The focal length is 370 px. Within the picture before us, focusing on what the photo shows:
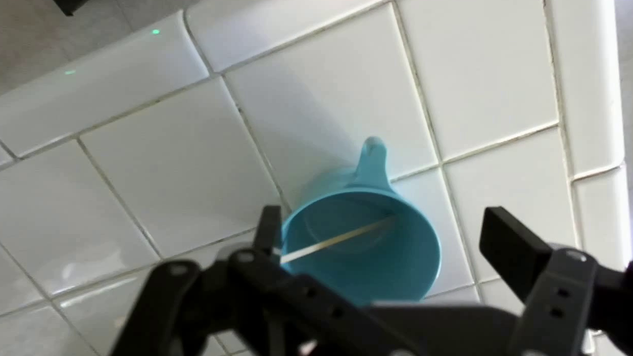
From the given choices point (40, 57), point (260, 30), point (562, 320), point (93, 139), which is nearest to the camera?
point (562, 320)

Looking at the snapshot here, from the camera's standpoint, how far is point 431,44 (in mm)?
228

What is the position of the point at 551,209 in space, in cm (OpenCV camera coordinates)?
(17.2, 2.3, 27.5)

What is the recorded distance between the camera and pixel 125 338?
0.271ft

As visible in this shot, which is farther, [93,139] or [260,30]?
[93,139]

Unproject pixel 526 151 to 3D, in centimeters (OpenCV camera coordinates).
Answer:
(14.3, -1.8, 25.7)

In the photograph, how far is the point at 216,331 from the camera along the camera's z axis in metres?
0.116

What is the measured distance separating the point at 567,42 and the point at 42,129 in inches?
13.47

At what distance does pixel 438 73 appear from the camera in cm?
23.6

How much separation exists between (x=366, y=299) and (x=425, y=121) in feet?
0.413

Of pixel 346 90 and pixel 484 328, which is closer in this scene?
pixel 484 328

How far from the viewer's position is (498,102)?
24.3 centimetres

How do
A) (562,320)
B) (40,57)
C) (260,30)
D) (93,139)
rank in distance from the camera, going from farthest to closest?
1. (40,57)
2. (93,139)
3. (260,30)
4. (562,320)

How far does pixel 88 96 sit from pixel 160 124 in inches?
1.88

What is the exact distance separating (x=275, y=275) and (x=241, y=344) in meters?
0.270

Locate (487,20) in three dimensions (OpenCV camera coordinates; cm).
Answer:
(10.1, -9.4, 22.2)

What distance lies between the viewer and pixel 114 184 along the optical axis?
27.0cm

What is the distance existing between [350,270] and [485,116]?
0.143m

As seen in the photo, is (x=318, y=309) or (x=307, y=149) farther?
(x=307, y=149)

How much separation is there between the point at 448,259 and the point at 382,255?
0.194 ft

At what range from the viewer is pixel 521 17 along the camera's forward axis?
222 mm

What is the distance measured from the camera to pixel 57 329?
13.07 inches

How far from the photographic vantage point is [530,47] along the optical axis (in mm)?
229
